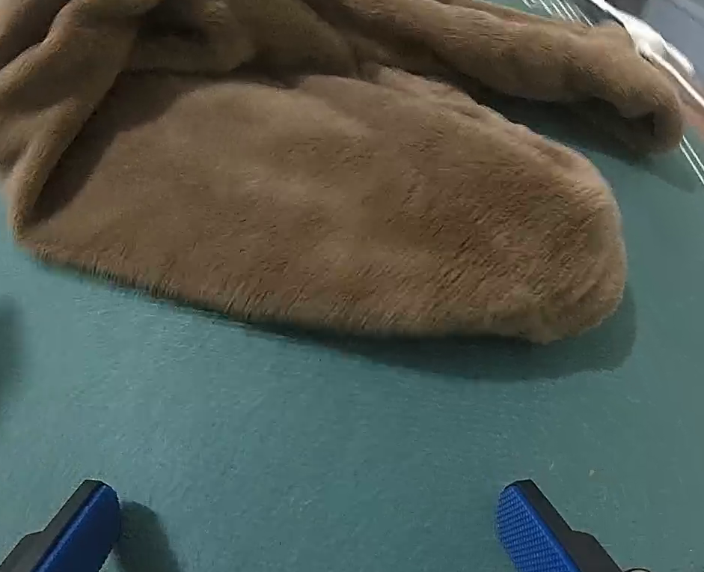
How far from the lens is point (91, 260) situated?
14.8cm

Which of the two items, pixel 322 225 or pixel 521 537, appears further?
pixel 322 225

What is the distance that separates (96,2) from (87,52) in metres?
0.024

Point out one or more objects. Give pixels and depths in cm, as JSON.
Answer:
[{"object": "garment", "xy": [301, 153], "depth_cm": 16.4}, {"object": "power strip", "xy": [637, 30], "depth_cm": 37.5}]

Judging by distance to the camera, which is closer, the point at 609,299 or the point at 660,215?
the point at 609,299

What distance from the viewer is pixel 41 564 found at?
2.42 inches

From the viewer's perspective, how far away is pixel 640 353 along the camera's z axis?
15.0 centimetres

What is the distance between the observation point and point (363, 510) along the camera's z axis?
0.112 metres

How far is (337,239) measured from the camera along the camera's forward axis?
0.489 feet

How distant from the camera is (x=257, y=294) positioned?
135mm

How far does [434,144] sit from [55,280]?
15.0 centimetres

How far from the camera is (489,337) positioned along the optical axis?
14.9 cm

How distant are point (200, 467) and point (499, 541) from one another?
8.6cm

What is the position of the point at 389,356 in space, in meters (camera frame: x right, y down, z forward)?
(0.012, 0.022, 0.142)

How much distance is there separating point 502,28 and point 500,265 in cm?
15.9

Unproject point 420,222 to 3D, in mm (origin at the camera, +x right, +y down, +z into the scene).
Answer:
(22, -21, 149)

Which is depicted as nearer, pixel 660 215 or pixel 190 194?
pixel 190 194

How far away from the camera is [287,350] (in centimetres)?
14.1
